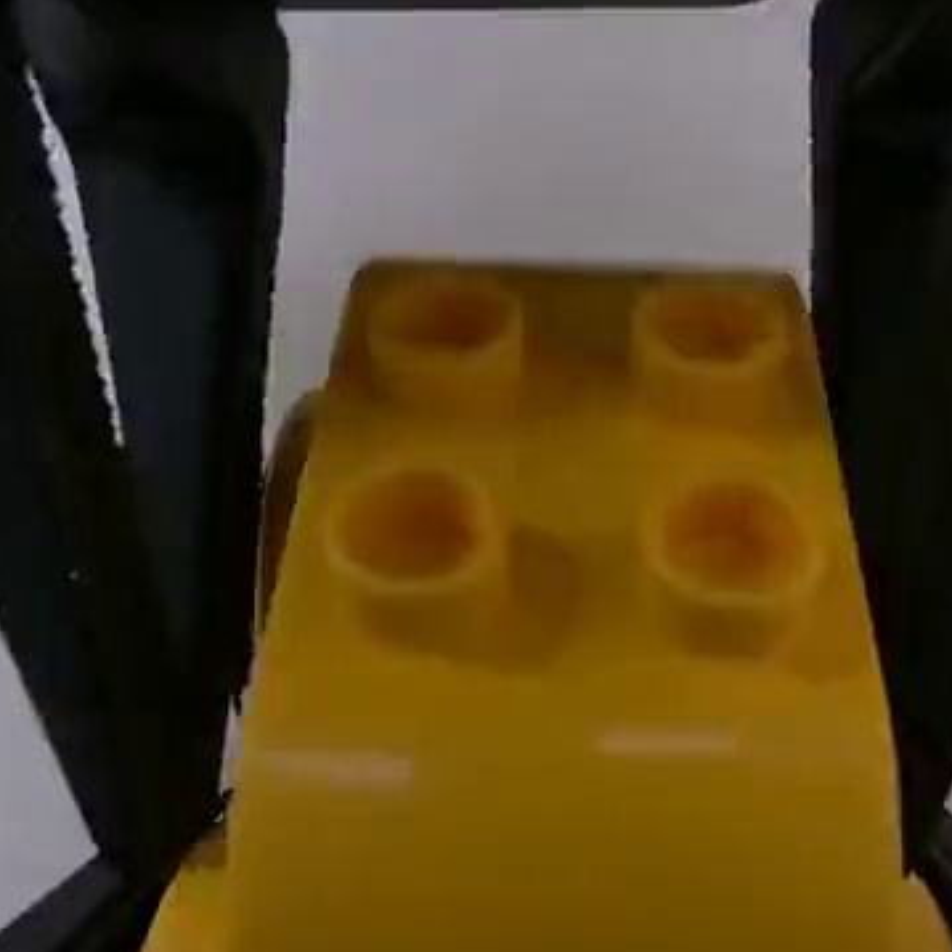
How far into the scene is the pale-yellow studded plastic block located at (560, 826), counting from the camera in inches?
2.1 inches
Compute the up-down displacement of the pale-yellow studded plastic block from the gripper's pointing axis in the tool frame. I need it in inches.
up by 1.3 inches
